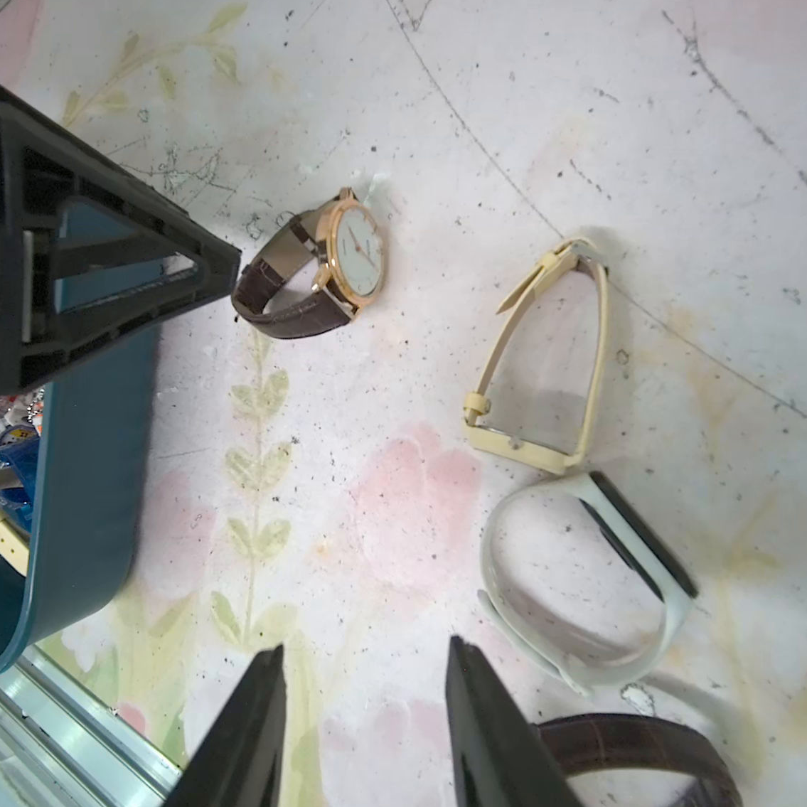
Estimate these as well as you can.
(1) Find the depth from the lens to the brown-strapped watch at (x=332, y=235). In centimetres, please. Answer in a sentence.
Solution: The range from the camera to the brown-strapped watch at (x=332, y=235) is 19 centimetres.
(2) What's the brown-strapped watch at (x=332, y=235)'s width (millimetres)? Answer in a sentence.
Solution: The brown-strapped watch at (x=332, y=235) has a width of 47 millimetres.
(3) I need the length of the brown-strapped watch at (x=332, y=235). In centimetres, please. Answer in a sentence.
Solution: The length of the brown-strapped watch at (x=332, y=235) is about 7 centimetres.
